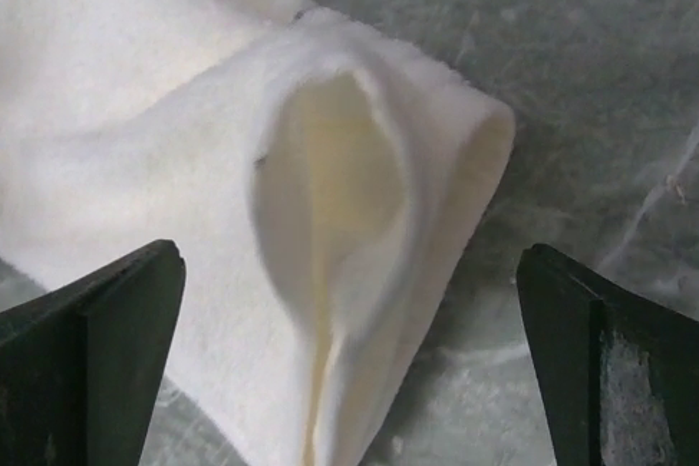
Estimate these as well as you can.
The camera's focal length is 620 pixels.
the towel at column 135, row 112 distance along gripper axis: 8 cm.
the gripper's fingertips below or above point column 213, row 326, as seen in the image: Above.
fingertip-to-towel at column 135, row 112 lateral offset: 8 cm left.
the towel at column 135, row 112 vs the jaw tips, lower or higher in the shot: Higher.
